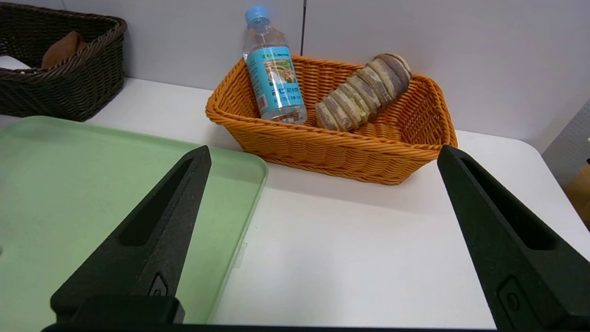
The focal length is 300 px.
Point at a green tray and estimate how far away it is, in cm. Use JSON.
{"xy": [80, 168], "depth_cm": 38.2}
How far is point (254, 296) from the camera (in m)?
0.279
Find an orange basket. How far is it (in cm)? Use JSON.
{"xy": [375, 153], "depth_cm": 33.1}
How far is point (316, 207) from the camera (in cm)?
36.9
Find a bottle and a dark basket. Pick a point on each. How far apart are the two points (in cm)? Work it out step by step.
Bottle: pixel (267, 56), depth ≈ 39.8 cm
Dark basket: pixel (64, 91), depth ≈ 40.1 cm
Difference in the image plane ≈ 27.8 cm
Depth difference = 40.1 - 39.8 = 0.3 cm
Total distance = √(difference in the image plane² + depth difference²) = √(27.8² + 0.3²) = 27.8 cm
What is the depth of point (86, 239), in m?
0.308
